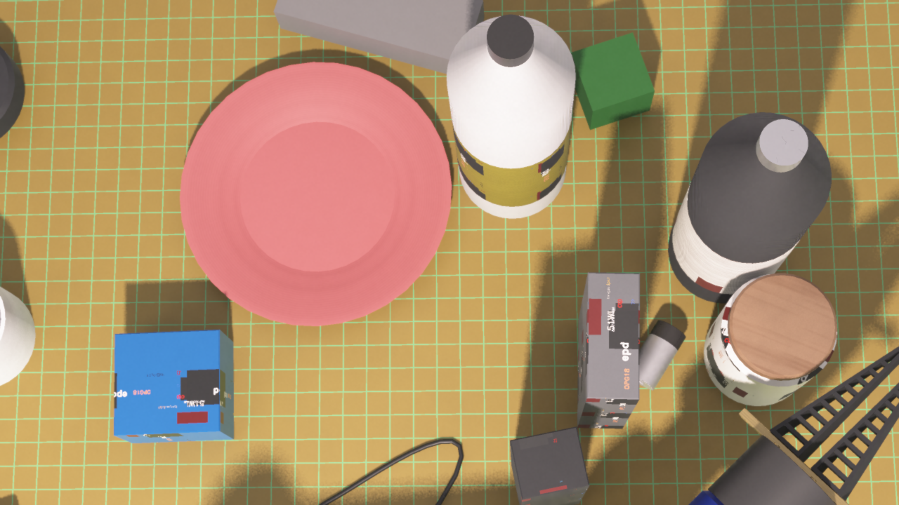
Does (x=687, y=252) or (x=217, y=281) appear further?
(x=217, y=281)

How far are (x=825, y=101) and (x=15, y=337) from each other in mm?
679

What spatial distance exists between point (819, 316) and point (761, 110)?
24.3 cm

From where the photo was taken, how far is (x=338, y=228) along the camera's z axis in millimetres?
1321

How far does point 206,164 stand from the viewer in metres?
1.327

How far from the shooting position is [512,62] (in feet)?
3.381

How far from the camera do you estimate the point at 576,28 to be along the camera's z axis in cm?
135.4

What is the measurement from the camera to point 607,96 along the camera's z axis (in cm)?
128.6

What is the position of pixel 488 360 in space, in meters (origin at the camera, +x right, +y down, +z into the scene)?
(0.031, 0.086, 1.297)

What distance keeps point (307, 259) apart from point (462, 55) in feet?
0.968

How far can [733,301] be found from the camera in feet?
3.847

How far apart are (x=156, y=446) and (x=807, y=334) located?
0.518 metres

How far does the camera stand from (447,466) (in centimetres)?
128.0

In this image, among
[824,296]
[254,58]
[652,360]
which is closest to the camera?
[824,296]

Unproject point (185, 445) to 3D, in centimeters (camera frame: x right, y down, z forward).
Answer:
(-21.1, 15.4, 129.3)

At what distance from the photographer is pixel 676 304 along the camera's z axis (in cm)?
130.0

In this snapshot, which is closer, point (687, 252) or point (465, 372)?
point (687, 252)
